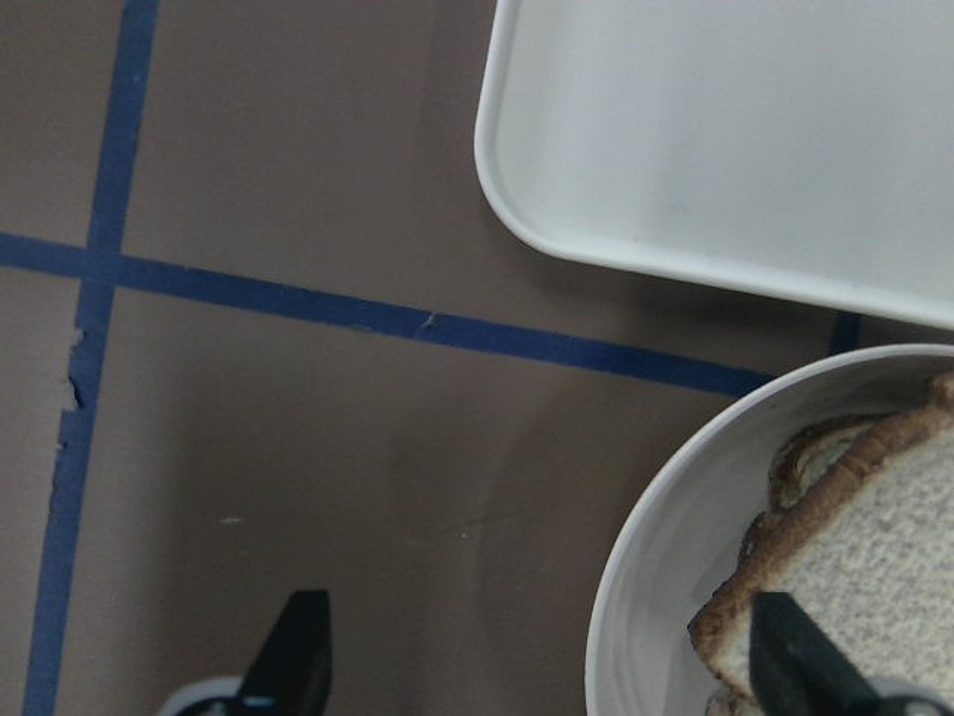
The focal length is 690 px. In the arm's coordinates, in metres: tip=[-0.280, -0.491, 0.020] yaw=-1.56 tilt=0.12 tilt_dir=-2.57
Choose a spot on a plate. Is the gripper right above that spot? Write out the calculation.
Plate: at (674, 552)
Spot straight below the gripper: (518, 546)
Error right in the image ≈ 0.043 m
Error up in the image ≈ -0.002 m
Image right, in the arm's axes = (cos(yaw), sin(yaw)) = (cos(-1.56), sin(-1.56)) = (0.011, -1.000)
Image up, in the arm's axes = (-sin(yaw), cos(yaw)) = (1.000, 0.011)
Move = error right · image right + error up · image up = 0.043 · (0.011, -1.000) + (-0.002) · (1.000, 0.011) = (-0.002, -0.043) m
Goal = tip + move = (-0.280, -0.491) + (-0.002, -0.043) = (-0.282, -0.534) m
Distance to move = √((-0.002)² + (-0.043)²) = 0.043 m
Lined up (within 0.02 m)? 0.043 ≥ 0.02, so no
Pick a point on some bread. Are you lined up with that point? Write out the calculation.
Bread: at (859, 551)
Spot straight below the gripper: (518, 546)
Error right in the image ≈ 0.082 m
Error up in the image ≈ 0.007 m
Image right, in the arm's axes = (cos(yaw), sin(yaw)) = (cos(-1.56), sin(-1.56)) = (0.011, -1.000)
Image up, in the arm's axes = (-sin(yaw), cos(yaw)) = (1.000, 0.011)
Move = error right · image right + error up · image up = 0.082 · (0.011, -1.000) + 0.007 · (1.000, 0.011) = (0.008, -0.082) m
Goal = tip + move = (-0.280, -0.491) + (0.008, -0.082) = (-0.272, -0.573) m
Distance to move = √(0.008² + (-0.082)²) = 0.082 m
Lined up (within 0.02 m)? 0.082 ≥ 0.02, so no
